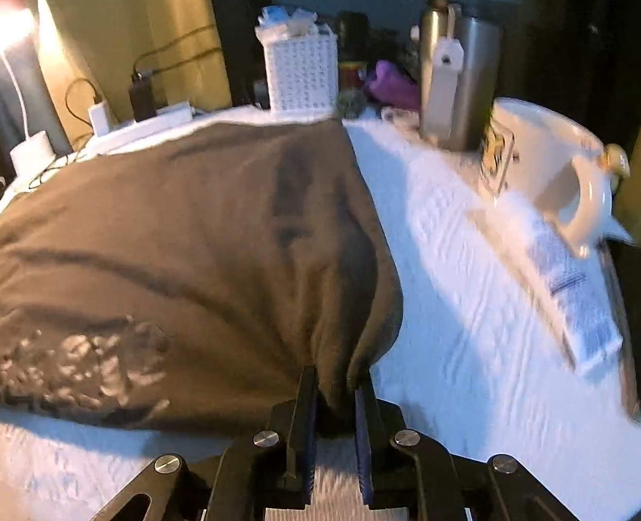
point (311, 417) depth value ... 8 cm.
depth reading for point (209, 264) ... 18 cm.
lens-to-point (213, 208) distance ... 22 cm.
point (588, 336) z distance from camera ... 12 cm.
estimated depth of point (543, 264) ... 15 cm.
